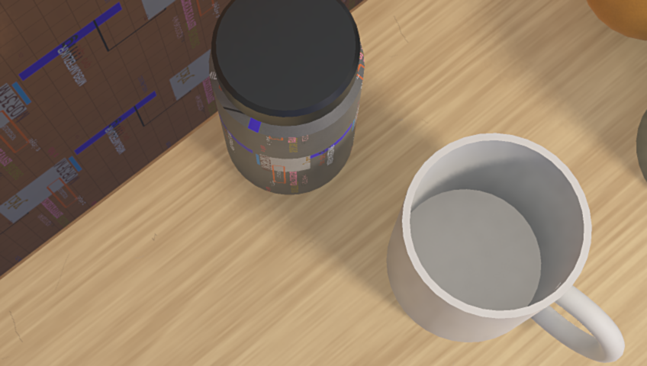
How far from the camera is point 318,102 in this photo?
39.9 cm

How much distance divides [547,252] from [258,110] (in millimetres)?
165

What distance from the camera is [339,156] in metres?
0.476

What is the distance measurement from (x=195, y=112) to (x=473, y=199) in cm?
53.4

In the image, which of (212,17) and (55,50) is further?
(212,17)

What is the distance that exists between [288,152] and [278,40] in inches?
2.06

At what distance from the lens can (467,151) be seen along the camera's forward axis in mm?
442

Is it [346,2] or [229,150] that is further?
[346,2]

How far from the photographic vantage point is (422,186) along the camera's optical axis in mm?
457

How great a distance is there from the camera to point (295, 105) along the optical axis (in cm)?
39.8

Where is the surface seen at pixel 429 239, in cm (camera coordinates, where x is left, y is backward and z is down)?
(-5.0, -50.1, 2.7)

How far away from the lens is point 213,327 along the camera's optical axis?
49.3 cm

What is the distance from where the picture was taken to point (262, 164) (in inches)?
18.10

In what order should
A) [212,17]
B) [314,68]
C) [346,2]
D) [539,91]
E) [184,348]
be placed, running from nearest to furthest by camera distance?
[314,68]
[184,348]
[539,91]
[212,17]
[346,2]

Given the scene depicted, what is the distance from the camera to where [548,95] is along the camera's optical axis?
52.5 cm

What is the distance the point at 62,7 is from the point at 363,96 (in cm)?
24.6

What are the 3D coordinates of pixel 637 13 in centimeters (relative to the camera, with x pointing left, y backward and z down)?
(-14.5, -49.0, -7.8)
